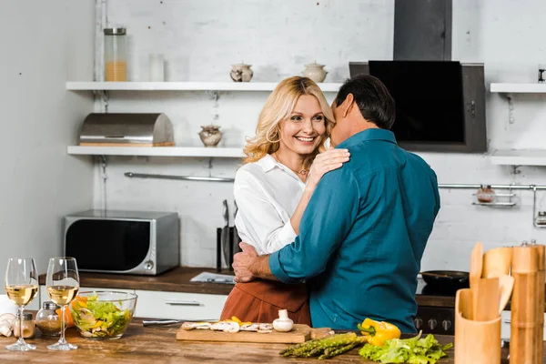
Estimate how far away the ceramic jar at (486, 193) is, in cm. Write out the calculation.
Edge pixels: (476, 194), (495, 194)
Actual span ~ 10.7 cm
Apparent span = 495 - 476 = 19 px
Focal length ~ 750 px
Distance from the camera = focal length * actual span / apparent span = 750 * 10.7 / 19 = 422.4 cm
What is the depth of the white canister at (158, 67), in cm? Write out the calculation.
Edge pixels: (157, 54), (157, 81)
Actual span ~ 16.3 cm
Apparent span = 81 - 54 = 27 px
Distance from the camera = focal length * actual span / apparent span = 750 * 16.3 / 27 = 452.8 cm
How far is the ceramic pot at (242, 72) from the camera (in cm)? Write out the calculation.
Edge pixels: (229, 72), (253, 72)
Actual span ~ 13.3 cm
Apparent span = 253 - 229 = 24 px
Distance from the camera = focal length * actual span / apparent span = 750 * 13.3 / 24 = 415.6 cm
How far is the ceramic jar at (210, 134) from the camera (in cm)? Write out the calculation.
Edge pixels: (198, 134), (222, 134)
Actual span ~ 13.7 cm
Apparent span = 222 - 198 = 24 px
Distance from the camera = focal length * actual span / apparent span = 750 * 13.7 / 24 = 428.1 cm
